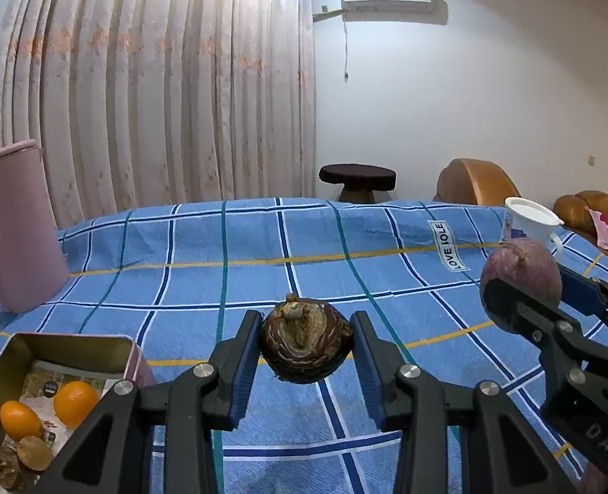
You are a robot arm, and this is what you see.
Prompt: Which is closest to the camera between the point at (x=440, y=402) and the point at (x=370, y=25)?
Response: the point at (x=440, y=402)

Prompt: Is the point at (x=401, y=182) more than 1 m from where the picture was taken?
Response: yes

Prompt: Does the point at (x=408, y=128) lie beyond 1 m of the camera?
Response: yes

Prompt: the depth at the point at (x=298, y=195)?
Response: 2.40 m

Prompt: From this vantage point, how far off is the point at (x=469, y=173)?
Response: 1.20 m

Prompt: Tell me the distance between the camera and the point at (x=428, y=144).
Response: 2.21 m

